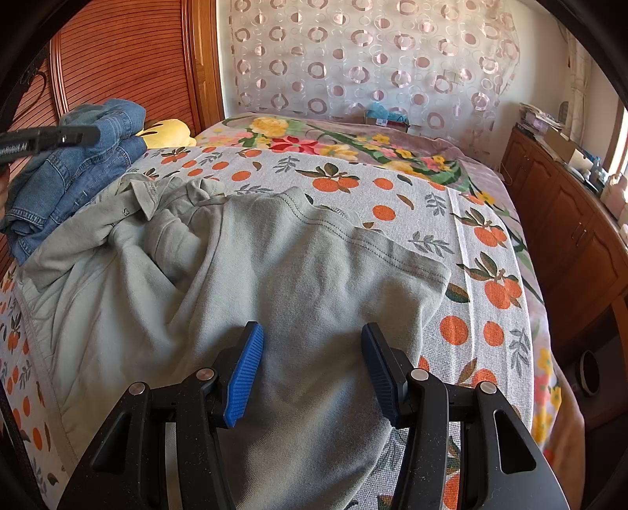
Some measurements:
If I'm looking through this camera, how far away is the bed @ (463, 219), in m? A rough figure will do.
0.22
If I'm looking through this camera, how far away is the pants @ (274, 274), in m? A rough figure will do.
0.14
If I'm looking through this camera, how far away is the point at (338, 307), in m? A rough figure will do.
0.13
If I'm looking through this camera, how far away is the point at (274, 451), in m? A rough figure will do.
0.08
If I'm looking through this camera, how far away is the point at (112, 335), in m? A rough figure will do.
0.12
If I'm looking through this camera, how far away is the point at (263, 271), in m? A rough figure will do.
0.14
